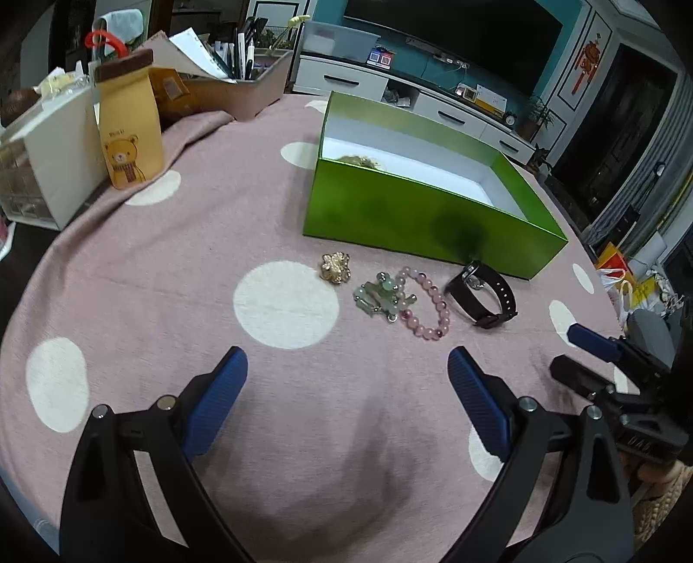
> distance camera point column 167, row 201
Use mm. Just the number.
201
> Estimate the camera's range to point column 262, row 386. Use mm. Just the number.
139
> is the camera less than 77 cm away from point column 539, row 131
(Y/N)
N
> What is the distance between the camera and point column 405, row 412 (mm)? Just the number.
151
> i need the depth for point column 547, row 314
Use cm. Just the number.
24.8
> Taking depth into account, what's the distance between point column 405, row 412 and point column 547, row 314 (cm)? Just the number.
22.8
